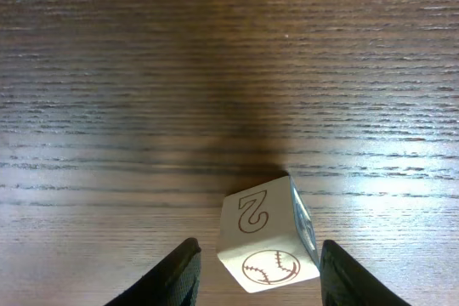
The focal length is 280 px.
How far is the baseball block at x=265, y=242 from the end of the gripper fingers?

0.3 inches

